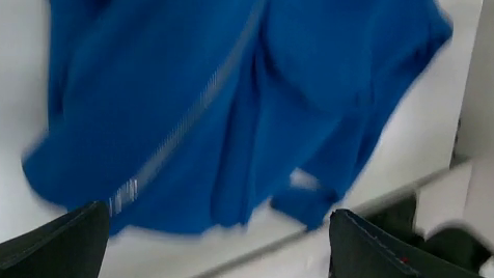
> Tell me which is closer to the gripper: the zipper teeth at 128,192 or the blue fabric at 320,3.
The closer one is the zipper teeth.
